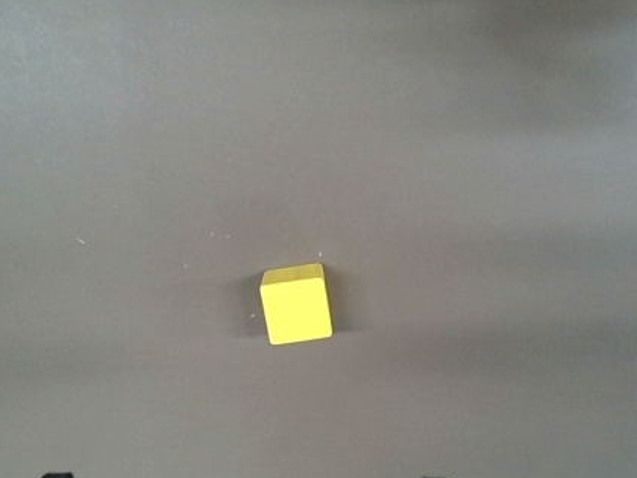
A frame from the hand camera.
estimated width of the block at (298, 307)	5.2 cm
